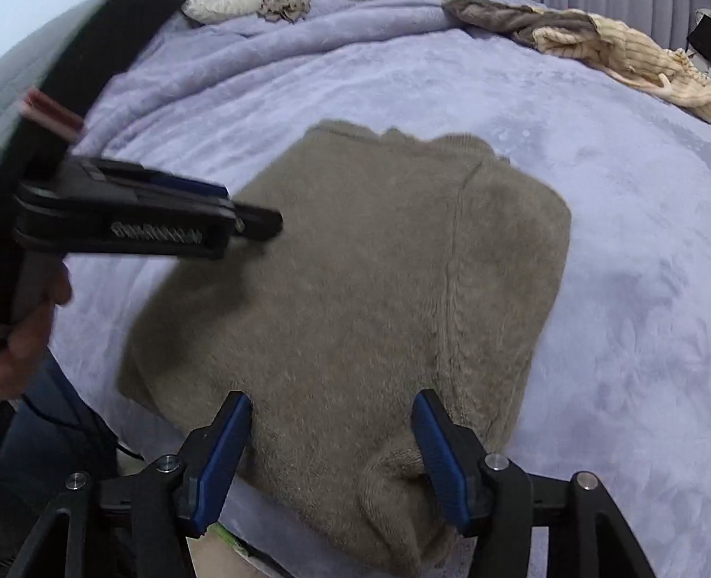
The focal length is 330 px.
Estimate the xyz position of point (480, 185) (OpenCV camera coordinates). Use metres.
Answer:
(0.075, -0.062, 0.182)

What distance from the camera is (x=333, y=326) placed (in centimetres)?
14.6

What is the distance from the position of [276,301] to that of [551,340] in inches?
5.94

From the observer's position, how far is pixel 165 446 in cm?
19.5

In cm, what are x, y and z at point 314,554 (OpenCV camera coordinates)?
(-1.9, 13.7, 13.1)

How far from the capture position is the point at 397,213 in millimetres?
188

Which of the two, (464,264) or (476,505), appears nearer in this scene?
(476,505)

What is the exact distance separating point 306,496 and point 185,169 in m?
0.387

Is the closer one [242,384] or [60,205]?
[60,205]

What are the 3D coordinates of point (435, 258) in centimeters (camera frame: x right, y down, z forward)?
(3.9, -1.5, 15.8)

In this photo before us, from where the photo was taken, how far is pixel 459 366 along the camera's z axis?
0.121 metres

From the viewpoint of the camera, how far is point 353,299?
0.153m

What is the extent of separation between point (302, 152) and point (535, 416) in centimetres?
24.7

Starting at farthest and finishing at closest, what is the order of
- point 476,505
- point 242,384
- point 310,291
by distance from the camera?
1. point 310,291
2. point 242,384
3. point 476,505

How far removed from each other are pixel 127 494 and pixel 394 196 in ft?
0.650

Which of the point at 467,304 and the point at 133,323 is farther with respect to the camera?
the point at 133,323

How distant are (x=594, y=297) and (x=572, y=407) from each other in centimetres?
7.7

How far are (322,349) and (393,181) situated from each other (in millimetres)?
128

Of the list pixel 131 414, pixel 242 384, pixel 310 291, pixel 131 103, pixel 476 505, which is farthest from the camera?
pixel 131 103

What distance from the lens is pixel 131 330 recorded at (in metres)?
0.162

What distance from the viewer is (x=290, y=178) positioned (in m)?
0.229

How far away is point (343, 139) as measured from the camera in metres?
0.264

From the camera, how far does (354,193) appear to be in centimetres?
21.1
